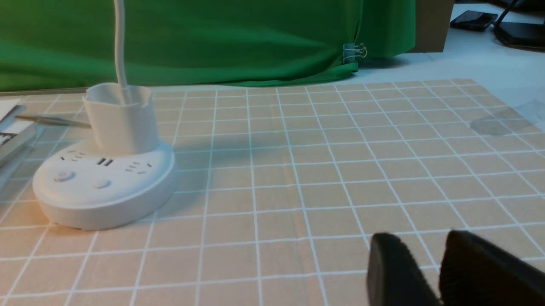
Question: how about the spot at pixel <524, 52>, is it farther than 200 cm from the camera
Answer: no

Question: how about the spot at pixel <265, 21>, is it farther than 80 cm from the camera
Answer: no

Question: how about the spot at pixel <82, 164>, is it farther than 20 cm from the camera
Answer: yes

Question: how about the spot at pixel <454, 178>, is it farther than 80 cm from the camera
Answer: no

Question: how about the spot at pixel <175, 50>, is it farther than 80 cm from the camera
Answer: no

